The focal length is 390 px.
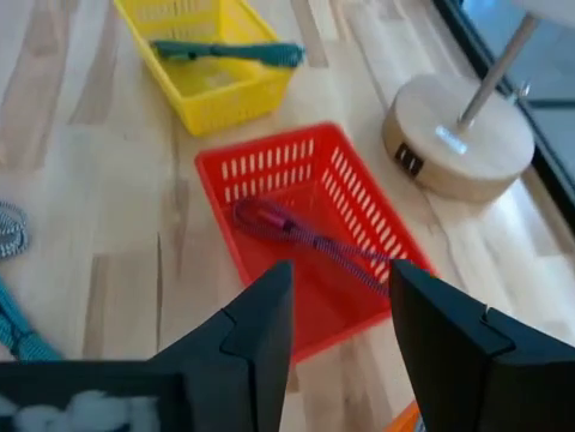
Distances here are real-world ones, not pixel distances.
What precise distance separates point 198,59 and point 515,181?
0.341 metres

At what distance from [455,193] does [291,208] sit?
148mm

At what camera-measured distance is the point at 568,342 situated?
282mm

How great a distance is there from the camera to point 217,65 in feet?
1.325

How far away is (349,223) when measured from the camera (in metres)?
0.306

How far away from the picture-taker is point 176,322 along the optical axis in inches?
10.38

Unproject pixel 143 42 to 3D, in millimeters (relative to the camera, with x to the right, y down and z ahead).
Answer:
(-122, -147, 337)

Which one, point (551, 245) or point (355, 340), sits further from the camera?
point (551, 245)

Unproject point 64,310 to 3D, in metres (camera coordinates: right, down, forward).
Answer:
(-0.144, 0.061, 0.261)

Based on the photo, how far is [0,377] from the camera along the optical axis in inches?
1.44

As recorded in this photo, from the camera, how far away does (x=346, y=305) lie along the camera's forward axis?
0.279m

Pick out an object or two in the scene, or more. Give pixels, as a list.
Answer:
- red plastic mesh basket [279, 291]
- teal cable [225, 53]

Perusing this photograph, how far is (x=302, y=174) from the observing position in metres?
0.322

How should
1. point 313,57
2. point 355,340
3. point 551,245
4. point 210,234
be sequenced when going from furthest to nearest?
point 313,57 → point 551,245 → point 210,234 → point 355,340

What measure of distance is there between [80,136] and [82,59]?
103 mm

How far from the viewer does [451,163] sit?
32.3 cm

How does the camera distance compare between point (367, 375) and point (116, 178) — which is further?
point (116, 178)

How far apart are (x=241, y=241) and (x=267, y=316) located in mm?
227
